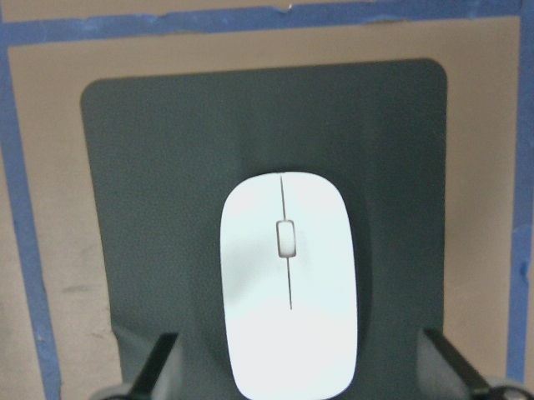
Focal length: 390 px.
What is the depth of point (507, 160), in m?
0.179
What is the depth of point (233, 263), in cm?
16.5
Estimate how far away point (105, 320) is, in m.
0.190
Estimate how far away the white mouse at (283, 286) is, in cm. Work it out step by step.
True size ≈ 5.7 cm
Edge pixels: (223, 290), (355, 283)
Size in the image = √((355 − 223)² + (290 − 283)²) = 132 px
Depth = focal length × true size / size in the image = 390 × 5.7 / 132 = 16.8 cm
